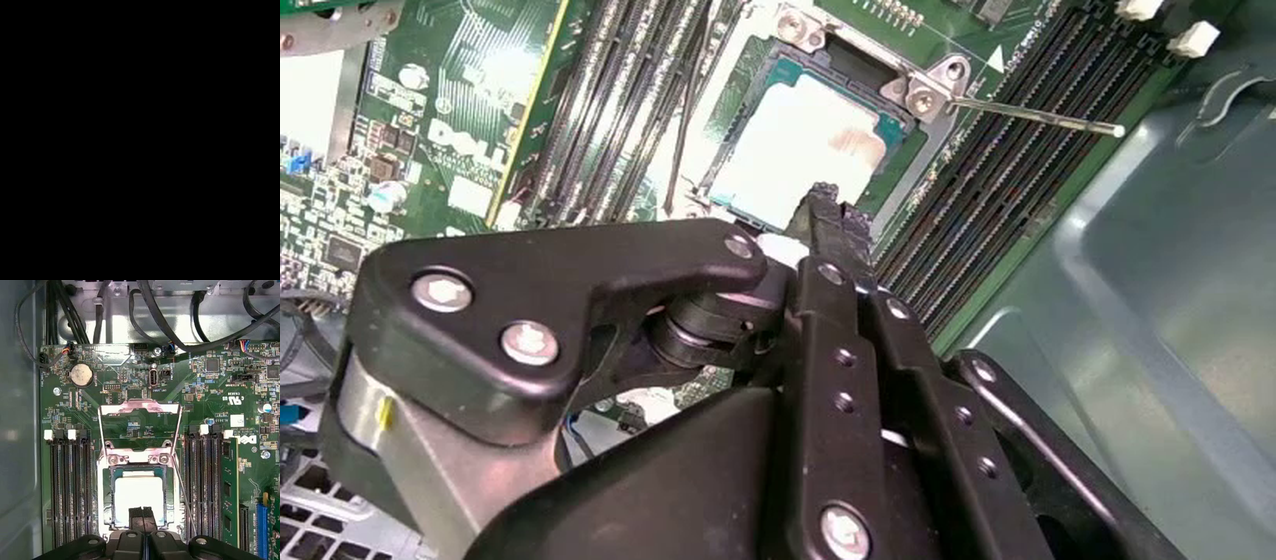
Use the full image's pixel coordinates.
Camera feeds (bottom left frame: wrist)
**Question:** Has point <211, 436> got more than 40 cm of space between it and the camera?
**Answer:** No.

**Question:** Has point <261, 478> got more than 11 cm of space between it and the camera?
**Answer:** Yes.

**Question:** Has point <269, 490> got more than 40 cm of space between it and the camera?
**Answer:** No.

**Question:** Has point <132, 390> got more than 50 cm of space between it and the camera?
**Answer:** No.

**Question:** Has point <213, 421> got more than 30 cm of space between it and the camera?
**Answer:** No.

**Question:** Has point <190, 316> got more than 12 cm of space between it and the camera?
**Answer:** Yes.

